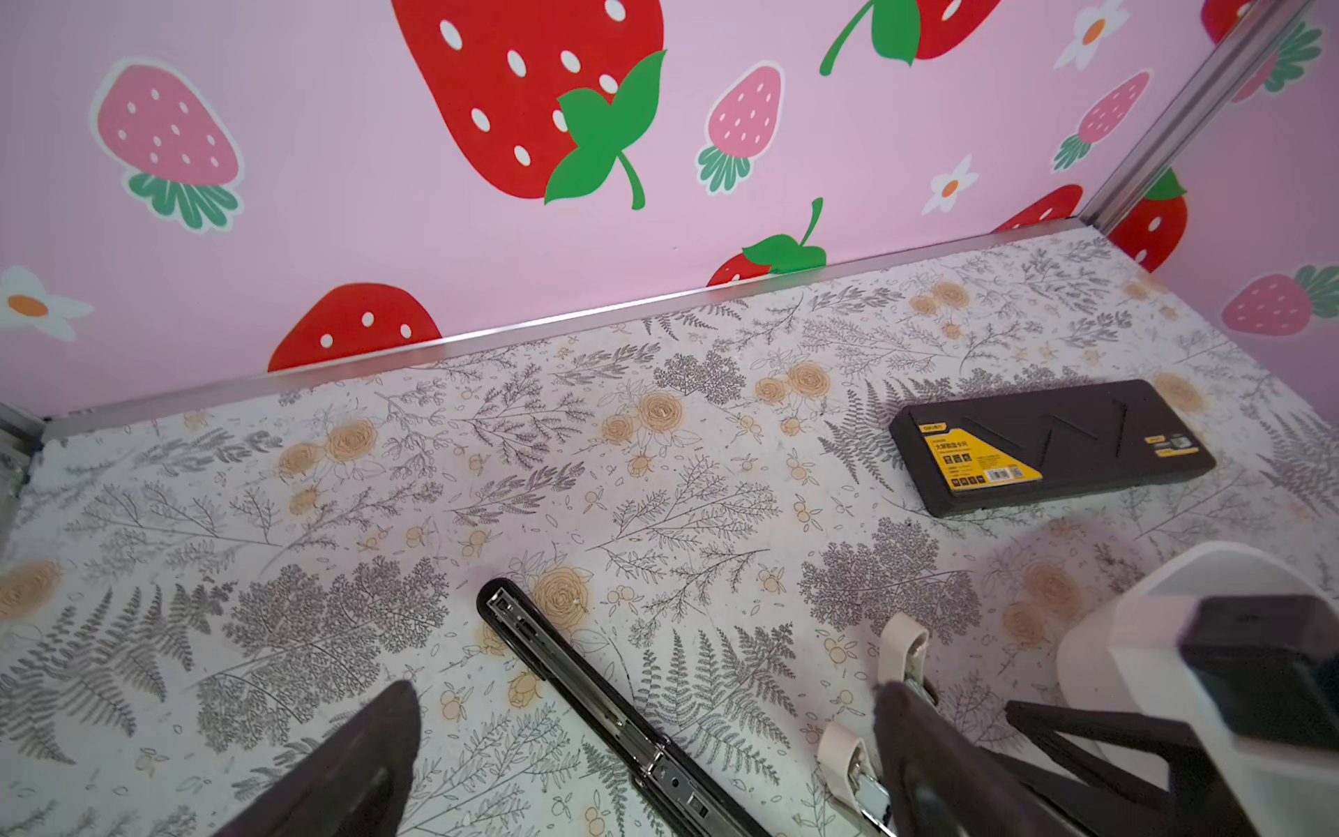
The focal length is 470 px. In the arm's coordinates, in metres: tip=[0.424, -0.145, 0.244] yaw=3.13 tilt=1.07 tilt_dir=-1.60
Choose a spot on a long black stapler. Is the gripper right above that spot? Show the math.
Long black stapler: at (580, 688)
Going straight down, the gripper lands at: (637, 759)
Gap right in the picture ≈ -0.034 m
Gap up in the picture ≈ 0.034 m
Picture right, in the arm's axes = (cos(yaw), sin(yaw)) = (cos(3.13), sin(3.13)) = (-1.000, 0.012)
Picture up, in the arm's axes = (-sin(yaw), cos(yaw)) = (-0.012, -1.000)
Move = gap right × picture right + gap up × picture up = -0.034 × (-1.000, 0.012) + 0.034 × (-0.012, -1.000) = (0.034, -0.034) m
Goal = tip + move = (0.424, -0.145) + (0.034, -0.034) = (0.458, -0.179) m
Distance to move = √(0.034² + (-0.034)²) = 0.048 m
Lined up (within 0.02 m)? 0.048 ≥ 0.02, so no
